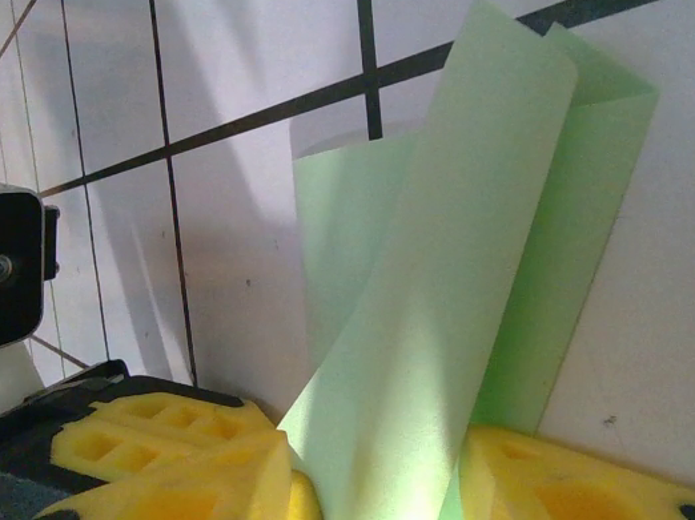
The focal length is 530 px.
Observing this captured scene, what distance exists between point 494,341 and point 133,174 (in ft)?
0.55

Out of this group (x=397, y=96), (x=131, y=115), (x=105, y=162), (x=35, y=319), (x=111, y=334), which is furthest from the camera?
(x=111, y=334)

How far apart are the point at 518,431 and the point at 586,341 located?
0.02m

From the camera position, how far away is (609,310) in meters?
0.07

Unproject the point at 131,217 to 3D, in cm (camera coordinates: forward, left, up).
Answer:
(21.4, 8.7, 1.7)

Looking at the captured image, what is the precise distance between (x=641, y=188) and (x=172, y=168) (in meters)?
0.15

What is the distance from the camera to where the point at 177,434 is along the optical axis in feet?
0.43

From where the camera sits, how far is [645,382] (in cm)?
7.2

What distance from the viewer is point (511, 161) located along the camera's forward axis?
75mm

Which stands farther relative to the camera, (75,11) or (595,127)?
(75,11)

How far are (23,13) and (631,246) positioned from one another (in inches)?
13.86

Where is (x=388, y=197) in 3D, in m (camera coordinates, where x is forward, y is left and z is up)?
(0.105, -0.008, 0.012)

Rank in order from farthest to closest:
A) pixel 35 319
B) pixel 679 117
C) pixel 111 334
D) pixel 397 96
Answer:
pixel 111 334
pixel 35 319
pixel 397 96
pixel 679 117

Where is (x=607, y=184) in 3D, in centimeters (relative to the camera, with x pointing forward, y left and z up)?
(7.2, -3.6, 1.1)

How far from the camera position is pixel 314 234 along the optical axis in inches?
4.89

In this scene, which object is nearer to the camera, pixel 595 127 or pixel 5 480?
pixel 595 127

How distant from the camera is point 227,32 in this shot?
0.14m

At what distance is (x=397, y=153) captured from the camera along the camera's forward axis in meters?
0.10

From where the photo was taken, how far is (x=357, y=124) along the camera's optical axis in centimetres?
10.9

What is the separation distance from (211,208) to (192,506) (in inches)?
4.10

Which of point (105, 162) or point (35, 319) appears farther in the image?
point (105, 162)

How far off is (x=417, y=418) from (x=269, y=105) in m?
0.09

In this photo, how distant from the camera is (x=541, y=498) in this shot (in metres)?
0.07
